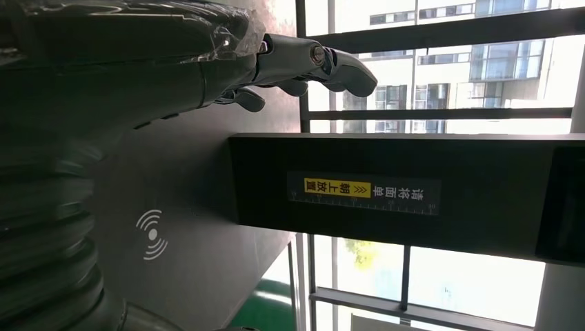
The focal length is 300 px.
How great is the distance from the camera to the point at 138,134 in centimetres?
28.8

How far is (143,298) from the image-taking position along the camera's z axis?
1.018ft
